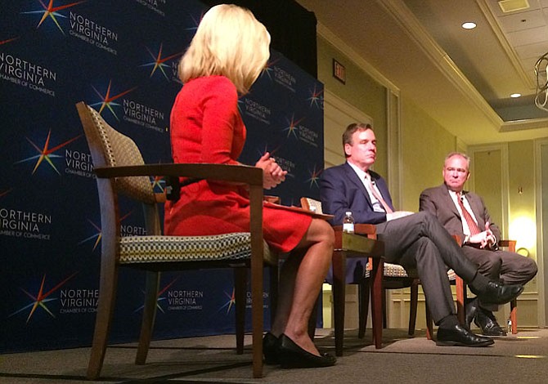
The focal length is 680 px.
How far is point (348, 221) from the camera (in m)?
3.40
